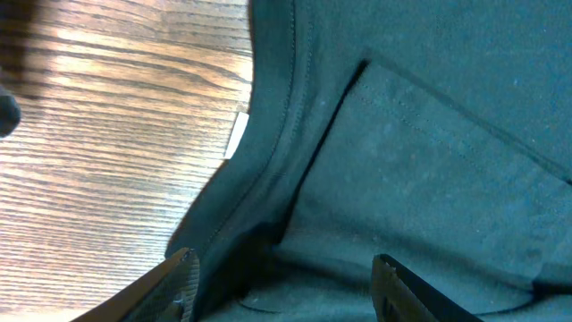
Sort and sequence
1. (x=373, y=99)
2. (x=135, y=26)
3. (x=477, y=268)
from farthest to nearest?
(x=477, y=268) > (x=373, y=99) > (x=135, y=26)

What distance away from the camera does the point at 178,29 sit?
0.454ft

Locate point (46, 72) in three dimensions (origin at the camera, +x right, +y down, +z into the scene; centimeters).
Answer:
(-11.6, -4.3, 13.8)

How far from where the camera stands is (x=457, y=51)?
0.154 meters

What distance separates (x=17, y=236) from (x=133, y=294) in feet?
0.500

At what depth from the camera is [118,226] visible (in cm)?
16.4

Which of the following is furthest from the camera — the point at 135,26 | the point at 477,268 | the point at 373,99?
the point at 477,268

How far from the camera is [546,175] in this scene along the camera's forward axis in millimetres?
180

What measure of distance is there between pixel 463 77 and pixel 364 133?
0.062 meters

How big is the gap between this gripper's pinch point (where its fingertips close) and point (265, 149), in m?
0.077

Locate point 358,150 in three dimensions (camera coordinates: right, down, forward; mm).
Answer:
(41, -6, 165)

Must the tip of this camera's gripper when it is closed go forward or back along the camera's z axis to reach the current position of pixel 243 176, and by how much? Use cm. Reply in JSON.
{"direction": "forward", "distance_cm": 6.8}

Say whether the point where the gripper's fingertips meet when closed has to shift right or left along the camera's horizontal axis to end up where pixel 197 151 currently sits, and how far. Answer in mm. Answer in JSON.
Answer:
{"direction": "left", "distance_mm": 48}

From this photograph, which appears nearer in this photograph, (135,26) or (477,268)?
(135,26)

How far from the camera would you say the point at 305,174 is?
166 mm

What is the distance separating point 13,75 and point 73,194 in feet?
0.209

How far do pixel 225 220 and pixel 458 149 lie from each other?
14.3 cm

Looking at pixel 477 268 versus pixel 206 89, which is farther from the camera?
pixel 477 268

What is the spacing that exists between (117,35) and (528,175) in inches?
9.66

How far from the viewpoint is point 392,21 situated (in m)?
0.146

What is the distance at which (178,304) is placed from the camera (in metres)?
0.082

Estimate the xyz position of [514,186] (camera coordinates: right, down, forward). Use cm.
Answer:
(14.3, 1.6, 18.1)

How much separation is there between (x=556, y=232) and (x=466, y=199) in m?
0.074

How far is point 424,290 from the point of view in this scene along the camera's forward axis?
6.8cm

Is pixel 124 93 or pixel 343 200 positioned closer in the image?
pixel 124 93

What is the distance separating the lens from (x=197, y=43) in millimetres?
141

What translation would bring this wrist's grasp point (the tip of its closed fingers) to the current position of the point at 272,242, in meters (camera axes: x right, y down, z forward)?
(-0.008, 0.015, 0.080)
